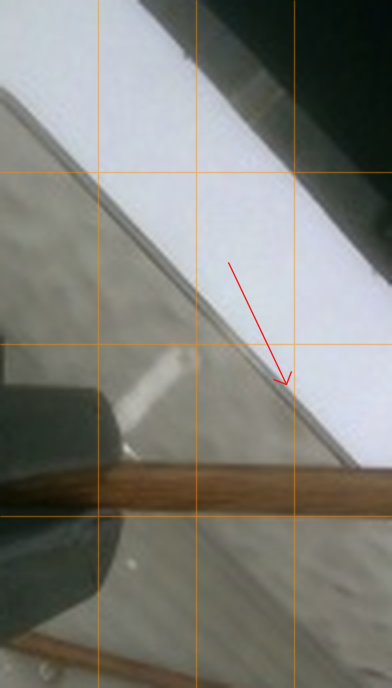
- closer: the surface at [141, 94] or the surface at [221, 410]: surface at [221, 410]
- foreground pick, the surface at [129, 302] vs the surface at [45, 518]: surface at [45, 518]
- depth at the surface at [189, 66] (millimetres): 377
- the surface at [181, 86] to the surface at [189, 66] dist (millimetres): 13
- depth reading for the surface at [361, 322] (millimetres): 383
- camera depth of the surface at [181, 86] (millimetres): 370
